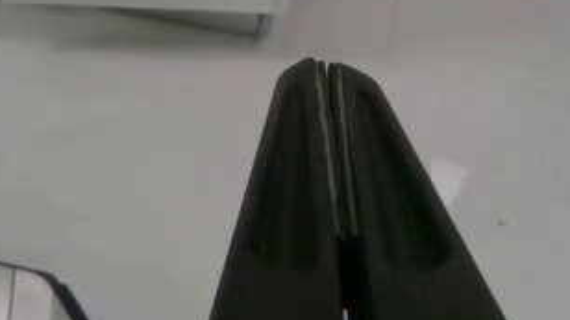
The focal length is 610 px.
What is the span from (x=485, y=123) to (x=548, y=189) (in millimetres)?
127

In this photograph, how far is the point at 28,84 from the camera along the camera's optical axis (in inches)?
34.40

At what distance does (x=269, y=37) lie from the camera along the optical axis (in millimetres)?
945

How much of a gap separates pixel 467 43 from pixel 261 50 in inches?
13.21

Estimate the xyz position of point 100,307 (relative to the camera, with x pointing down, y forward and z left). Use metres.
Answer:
(0.169, 0.715, 0.211)

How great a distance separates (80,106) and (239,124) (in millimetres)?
228

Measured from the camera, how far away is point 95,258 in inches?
29.20

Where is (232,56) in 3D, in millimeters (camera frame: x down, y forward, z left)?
(-158, 911, 80)

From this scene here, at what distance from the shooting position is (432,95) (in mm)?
913

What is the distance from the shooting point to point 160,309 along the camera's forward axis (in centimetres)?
71.7

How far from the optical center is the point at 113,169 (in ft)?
2.636

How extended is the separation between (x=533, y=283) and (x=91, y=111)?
24.56 inches

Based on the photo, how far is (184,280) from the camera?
0.737 m

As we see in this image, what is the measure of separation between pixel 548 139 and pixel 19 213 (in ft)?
2.385

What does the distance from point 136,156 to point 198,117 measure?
0.102 meters

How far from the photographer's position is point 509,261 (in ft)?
2.547

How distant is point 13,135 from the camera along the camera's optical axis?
827 millimetres

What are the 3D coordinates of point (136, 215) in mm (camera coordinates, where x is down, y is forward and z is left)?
(68, 771, 187)
